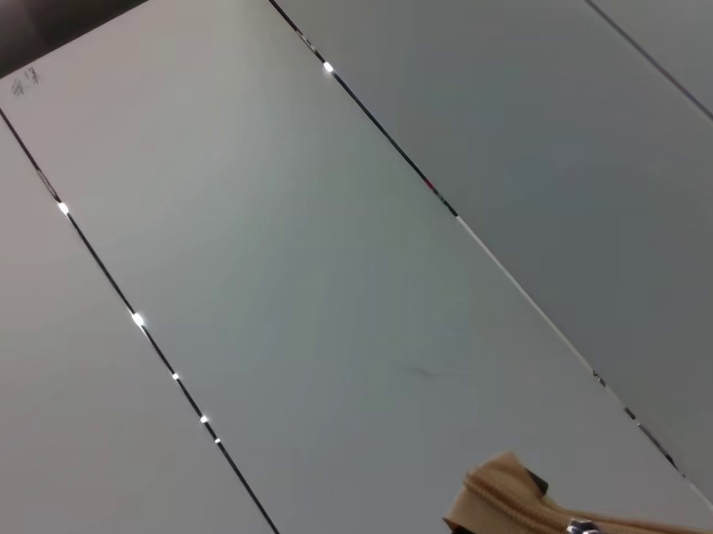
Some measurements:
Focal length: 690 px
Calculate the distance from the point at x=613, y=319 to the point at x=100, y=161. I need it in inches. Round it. 27 inches.
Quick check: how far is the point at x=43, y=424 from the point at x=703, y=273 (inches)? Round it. 29 inches.
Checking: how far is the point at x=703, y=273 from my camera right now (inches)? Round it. 26 inches.
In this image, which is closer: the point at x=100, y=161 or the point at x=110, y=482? The point at x=110, y=482.
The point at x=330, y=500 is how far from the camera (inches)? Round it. 31 inches.
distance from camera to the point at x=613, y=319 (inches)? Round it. 31 inches.
